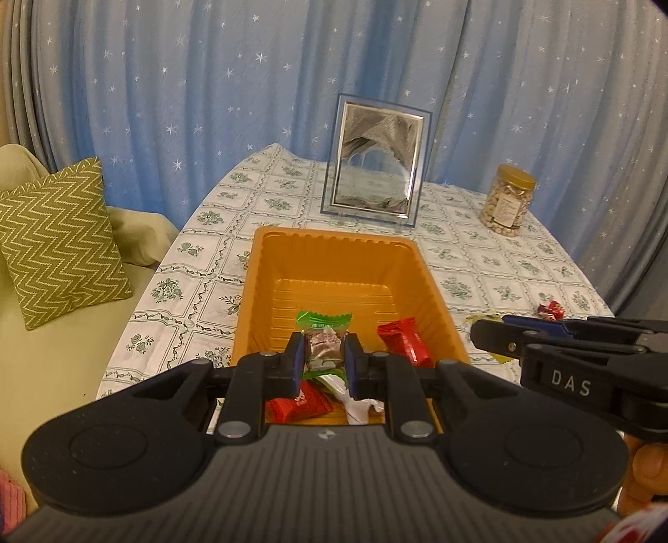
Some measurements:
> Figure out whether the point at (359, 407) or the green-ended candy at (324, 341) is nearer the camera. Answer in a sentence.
The green-ended candy is nearer the lens.
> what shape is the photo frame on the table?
The frame is rectangular.
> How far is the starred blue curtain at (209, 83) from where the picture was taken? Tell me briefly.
694 mm, roughly.
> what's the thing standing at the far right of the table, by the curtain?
It's a clear jar with a yellowish lid and small pale pieces inside.
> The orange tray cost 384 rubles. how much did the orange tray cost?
The orange tray cost 384 rubles.
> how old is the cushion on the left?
I can't tell the cushion's age from a photo.
